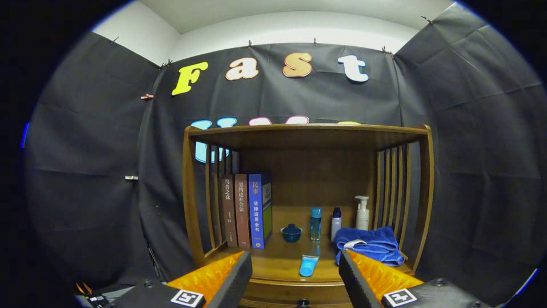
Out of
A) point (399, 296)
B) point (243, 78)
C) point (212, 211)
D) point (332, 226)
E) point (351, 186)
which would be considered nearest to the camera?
point (399, 296)

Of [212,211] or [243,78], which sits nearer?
[212,211]

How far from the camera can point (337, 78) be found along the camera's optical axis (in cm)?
108.1

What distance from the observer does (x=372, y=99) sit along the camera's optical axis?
1029 mm

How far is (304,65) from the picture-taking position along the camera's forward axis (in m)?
1.127

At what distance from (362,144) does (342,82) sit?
2.497 ft

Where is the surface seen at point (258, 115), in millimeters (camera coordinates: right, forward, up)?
(-93, 1106, 269)

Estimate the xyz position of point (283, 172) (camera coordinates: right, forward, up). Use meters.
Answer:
(0.038, 0.705, -0.081)

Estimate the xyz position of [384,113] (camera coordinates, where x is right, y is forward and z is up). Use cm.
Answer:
(68.0, 100.4, 31.8)

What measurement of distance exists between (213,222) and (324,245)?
0.358 m

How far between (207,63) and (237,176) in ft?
3.956

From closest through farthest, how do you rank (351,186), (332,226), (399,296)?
(399,296) → (332,226) → (351,186)

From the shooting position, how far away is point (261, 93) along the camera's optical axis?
1.126 meters

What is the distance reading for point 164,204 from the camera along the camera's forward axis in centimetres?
109.7

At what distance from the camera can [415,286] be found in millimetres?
46

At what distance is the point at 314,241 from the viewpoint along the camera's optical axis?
1.823ft

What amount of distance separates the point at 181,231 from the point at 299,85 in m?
1.332

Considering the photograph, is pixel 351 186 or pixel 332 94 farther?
pixel 332 94

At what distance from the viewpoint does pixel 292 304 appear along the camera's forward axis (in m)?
0.302

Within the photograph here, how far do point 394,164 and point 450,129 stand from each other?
0.601 metres

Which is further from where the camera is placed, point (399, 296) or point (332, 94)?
point (332, 94)

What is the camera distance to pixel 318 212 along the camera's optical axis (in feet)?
1.820

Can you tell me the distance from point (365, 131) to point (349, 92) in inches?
33.45
